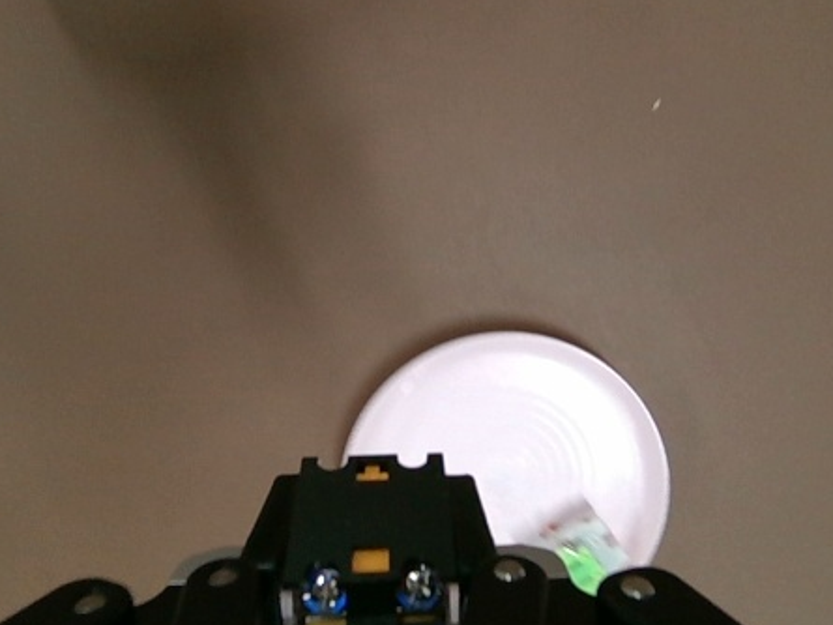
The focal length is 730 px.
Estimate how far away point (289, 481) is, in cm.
15.4
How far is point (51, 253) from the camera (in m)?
0.397
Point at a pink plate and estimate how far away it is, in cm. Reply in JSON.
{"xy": [523, 427], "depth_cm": 40.5}
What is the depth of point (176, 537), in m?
0.417
